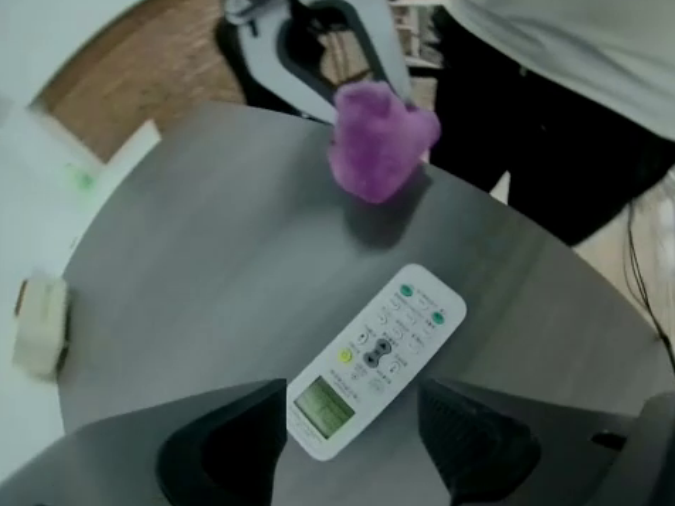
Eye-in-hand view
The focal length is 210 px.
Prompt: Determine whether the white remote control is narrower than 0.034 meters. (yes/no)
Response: no

